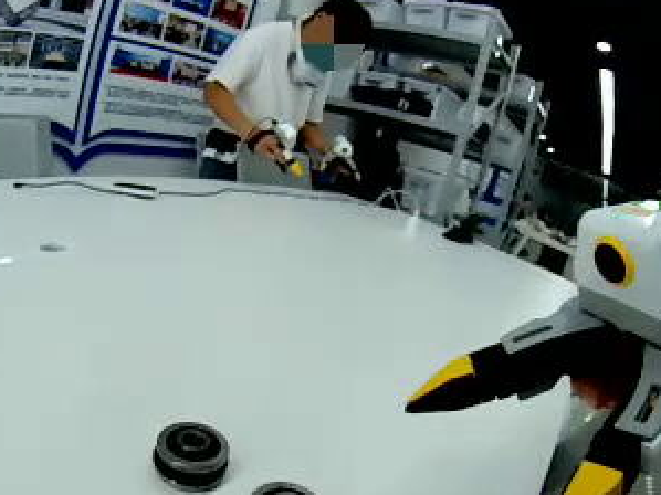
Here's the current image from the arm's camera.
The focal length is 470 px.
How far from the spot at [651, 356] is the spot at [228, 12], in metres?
around 2.943 metres
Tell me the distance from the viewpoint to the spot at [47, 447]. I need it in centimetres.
around 21.5 centimetres
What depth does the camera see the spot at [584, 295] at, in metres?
around 0.240 metres
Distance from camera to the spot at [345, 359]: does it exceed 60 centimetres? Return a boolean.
false
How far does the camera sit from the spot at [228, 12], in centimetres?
around 259.7 centimetres
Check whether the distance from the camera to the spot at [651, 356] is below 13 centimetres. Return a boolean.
false
